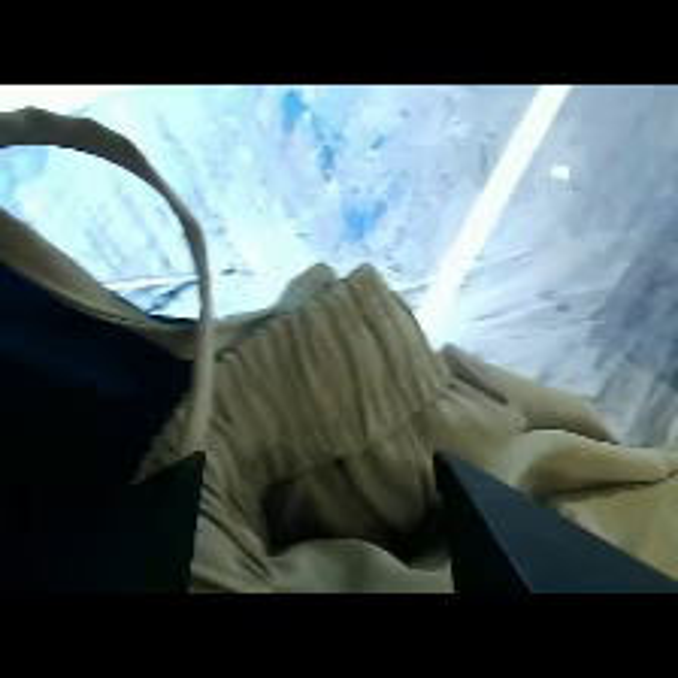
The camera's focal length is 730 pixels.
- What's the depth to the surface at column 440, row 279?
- 35.9 centimetres
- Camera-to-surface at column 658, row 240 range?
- 44.8 centimetres
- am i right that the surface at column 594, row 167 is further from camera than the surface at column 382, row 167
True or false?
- True
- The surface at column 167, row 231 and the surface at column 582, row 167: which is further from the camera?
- The surface at column 582, row 167
